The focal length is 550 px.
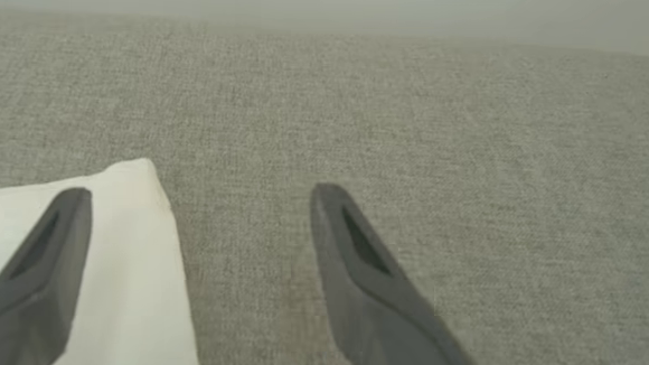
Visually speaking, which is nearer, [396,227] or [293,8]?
[396,227]

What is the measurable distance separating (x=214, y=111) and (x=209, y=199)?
42mm

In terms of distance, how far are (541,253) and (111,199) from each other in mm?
127

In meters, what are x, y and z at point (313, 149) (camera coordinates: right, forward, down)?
(-0.004, 0.185, -0.011)

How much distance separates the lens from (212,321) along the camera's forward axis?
13.5 cm

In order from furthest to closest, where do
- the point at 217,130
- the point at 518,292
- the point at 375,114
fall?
the point at 375,114
the point at 217,130
the point at 518,292

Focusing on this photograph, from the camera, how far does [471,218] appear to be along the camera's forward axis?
0.177 metres

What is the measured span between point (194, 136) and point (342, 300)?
0.104 meters

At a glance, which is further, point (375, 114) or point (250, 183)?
point (375, 114)

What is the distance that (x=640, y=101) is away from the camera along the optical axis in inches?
9.68

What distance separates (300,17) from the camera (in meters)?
0.380

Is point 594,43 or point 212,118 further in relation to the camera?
point 594,43

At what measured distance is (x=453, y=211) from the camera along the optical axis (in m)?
0.177

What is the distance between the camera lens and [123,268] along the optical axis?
0.455 feet

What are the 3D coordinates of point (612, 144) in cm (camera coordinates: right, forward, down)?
(10.2, 21.8, -1.4)

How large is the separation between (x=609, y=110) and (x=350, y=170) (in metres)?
0.118

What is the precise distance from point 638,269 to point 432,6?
0.252m

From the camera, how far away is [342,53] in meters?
0.235

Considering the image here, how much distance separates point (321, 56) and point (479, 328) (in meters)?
0.126

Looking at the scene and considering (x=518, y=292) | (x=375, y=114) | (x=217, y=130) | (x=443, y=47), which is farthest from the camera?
(x=443, y=47)

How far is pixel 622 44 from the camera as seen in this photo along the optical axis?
41.7 cm

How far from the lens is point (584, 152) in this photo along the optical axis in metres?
0.211

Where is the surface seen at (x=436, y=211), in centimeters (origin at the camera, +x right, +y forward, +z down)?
(3.3, 17.6, 0.9)
